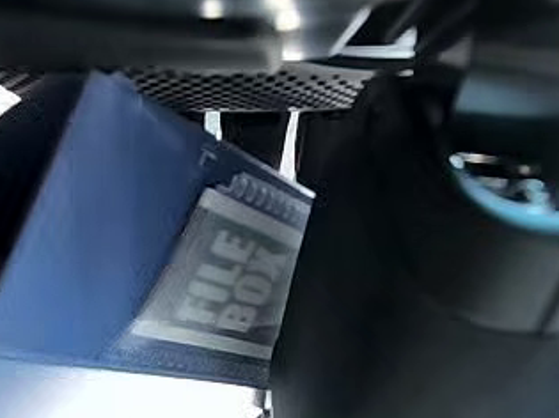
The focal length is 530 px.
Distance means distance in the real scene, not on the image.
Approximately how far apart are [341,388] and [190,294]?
3.4 cm

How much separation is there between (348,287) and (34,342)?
0.148ft

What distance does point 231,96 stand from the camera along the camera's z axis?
83 millimetres

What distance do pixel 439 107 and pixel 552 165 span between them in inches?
0.44

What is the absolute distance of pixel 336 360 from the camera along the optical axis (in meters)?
0.06

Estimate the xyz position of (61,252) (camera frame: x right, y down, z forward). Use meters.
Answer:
(-0.029, 0.006, 0.068)

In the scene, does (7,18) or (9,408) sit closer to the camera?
(7,18)

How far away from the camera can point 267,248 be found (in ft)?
0.30

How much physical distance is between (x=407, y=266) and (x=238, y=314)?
1.94 inches

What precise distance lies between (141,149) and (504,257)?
4.7 centimetres

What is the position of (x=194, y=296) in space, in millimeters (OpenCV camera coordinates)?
(-14, 15, 87)

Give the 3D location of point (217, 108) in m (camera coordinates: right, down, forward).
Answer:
(-0.010, -0.017, 0.089)

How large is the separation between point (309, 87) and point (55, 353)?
52 mm

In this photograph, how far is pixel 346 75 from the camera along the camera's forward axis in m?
0.07

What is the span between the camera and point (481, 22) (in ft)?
0.17

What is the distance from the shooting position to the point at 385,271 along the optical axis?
52 millimetres

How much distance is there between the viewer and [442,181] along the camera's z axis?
47 mm

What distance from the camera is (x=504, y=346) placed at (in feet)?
0.16

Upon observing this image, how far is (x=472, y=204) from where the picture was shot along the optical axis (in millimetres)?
45
